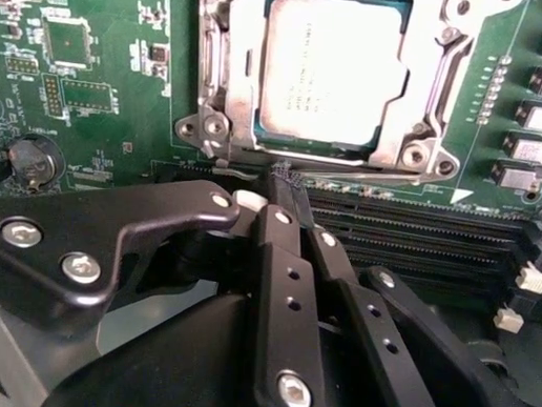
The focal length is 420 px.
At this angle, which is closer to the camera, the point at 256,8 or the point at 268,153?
the point at 256,8

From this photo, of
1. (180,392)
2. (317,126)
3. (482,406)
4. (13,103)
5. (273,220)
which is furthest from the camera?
(13,103)

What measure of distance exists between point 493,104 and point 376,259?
2.77 inches

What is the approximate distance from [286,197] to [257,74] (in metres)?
0.041

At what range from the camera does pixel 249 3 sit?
12.6cm

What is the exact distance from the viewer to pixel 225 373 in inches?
2.74

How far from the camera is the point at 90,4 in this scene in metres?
0.139

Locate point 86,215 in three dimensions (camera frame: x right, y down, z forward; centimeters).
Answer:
(-3.7, 0.2, 8.1)

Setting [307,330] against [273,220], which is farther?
[273,220]

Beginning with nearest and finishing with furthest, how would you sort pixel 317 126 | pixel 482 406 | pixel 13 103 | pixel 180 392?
1. pixel 180 392
2. pixel 482 406
3. pixel 317 126
4. pixel 13 103

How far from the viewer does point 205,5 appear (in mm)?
129

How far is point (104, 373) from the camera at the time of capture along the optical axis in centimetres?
6.0

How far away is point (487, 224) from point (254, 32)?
107 mm

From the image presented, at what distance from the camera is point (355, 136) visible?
0.141 metres

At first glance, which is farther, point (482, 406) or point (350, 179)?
point (350, 179)

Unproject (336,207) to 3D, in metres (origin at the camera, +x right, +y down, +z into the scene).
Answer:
(0.025, 0.002, 0.161)

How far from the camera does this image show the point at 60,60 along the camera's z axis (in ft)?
0.493

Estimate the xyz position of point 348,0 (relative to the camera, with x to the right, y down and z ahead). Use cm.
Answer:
(2.2, -5.8, 12.2)

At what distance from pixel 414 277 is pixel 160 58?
13.0cm

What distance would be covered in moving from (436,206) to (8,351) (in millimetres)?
143

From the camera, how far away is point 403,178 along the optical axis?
15.3 cm

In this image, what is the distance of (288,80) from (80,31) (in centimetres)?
7.6

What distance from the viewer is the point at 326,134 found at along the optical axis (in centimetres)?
14.1
